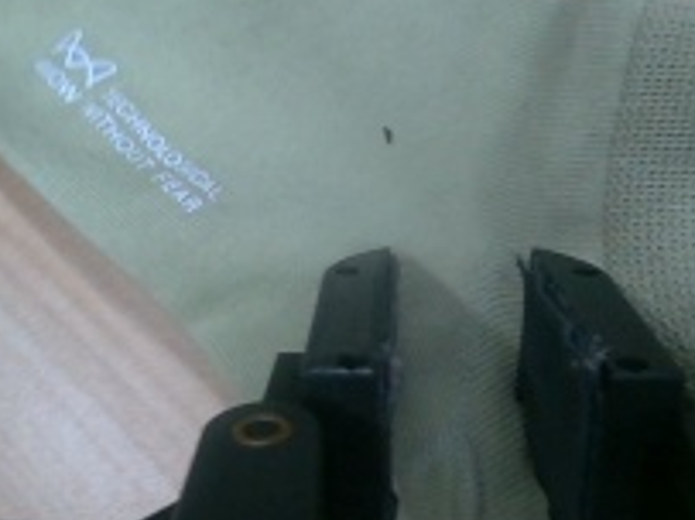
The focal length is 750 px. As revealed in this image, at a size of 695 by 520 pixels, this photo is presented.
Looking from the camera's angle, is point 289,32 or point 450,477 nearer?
point 450,477

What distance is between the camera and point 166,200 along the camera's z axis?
12.4 centimetres

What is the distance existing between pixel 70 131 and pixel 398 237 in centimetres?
6.3

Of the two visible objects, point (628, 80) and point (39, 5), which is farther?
point (39, 5)

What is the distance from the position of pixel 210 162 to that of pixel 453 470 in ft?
0.211

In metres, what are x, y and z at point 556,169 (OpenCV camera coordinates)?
(0.028, -0.012, 0.099)

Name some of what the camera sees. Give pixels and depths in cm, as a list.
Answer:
- ribbed cuff (689,131): 9.5 cm

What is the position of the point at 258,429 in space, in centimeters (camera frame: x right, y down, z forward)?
(-0.9, 1.7, 7.3)

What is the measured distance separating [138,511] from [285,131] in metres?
0.065

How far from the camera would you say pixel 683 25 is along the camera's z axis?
107 millimetres

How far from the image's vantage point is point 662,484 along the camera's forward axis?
0.235ft

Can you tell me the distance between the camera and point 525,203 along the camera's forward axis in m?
0.100

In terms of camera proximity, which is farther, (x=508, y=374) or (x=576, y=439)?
(x=508, y=374)

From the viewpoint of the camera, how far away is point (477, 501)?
9.1cm

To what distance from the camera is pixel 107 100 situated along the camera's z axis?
129mm

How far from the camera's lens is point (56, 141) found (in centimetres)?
12.9

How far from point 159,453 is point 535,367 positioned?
61 mm

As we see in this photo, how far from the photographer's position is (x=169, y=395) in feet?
0.386
